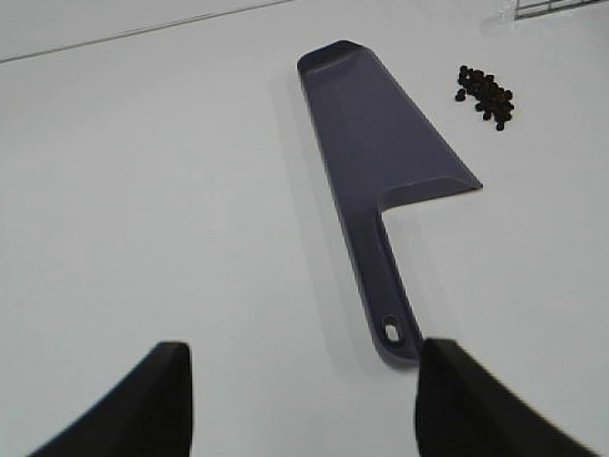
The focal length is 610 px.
What's the distance from the claw tips to the dustpan at (375,150)?
Options: 27 centimetres | 17 centimetres | 43 centimetres
-> 43 centimetres
